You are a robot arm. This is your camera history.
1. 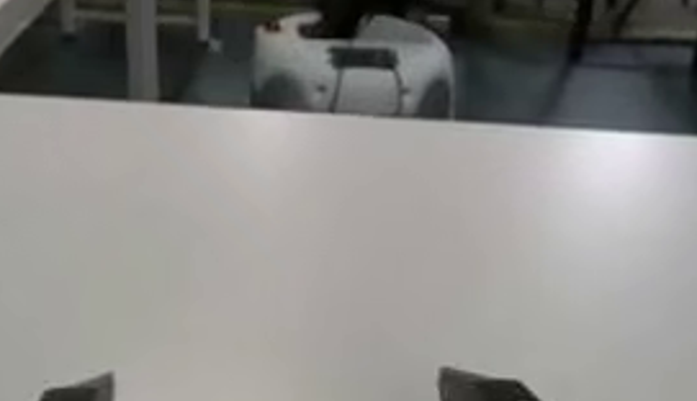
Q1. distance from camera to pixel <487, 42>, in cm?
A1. Roughly 337.2 cm

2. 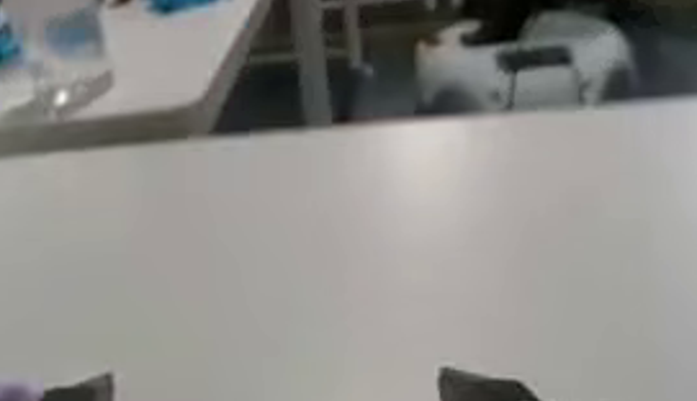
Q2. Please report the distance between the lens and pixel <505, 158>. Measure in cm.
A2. Roughly 50.9 cm

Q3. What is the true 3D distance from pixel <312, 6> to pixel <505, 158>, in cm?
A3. Roughly 137.1 cm

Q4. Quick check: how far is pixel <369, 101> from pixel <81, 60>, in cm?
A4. Roughly 220.6 cm

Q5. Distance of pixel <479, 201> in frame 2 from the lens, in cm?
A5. Roughly 46.4 cm

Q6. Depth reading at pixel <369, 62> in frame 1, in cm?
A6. Roughly 230.2 cm

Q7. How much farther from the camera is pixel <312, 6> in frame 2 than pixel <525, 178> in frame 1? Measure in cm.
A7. 127.0 cm

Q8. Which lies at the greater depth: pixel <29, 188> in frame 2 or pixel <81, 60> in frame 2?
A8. Pixel <81, 60> in frame 2

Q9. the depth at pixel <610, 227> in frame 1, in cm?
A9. Roughly 49.9 cm

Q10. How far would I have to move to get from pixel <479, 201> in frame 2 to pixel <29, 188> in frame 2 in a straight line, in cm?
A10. Roughly 29.8 cm

